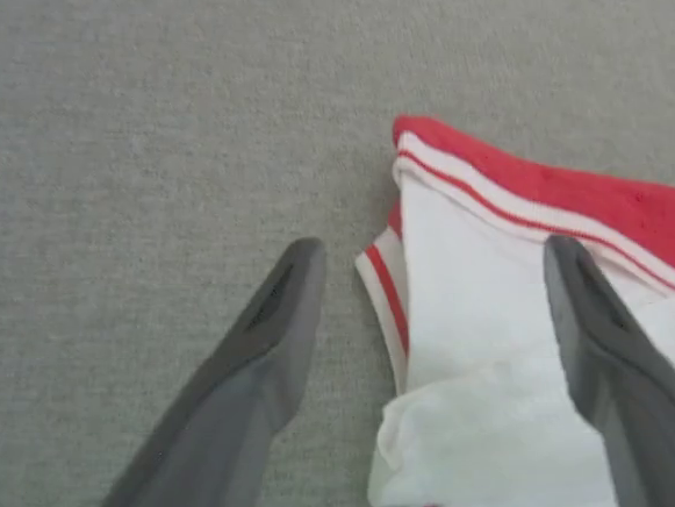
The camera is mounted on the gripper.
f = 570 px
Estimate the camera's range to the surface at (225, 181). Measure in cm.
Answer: 18.4 centimeters.
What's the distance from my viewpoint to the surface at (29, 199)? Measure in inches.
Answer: 6.9 inches.
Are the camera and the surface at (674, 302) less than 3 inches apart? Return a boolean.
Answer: False
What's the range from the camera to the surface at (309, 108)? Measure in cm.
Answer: 20.2 centimeters.
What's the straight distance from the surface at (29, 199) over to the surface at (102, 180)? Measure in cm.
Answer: 2.0 centimeters.
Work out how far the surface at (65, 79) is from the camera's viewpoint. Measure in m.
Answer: 0.198 meters.
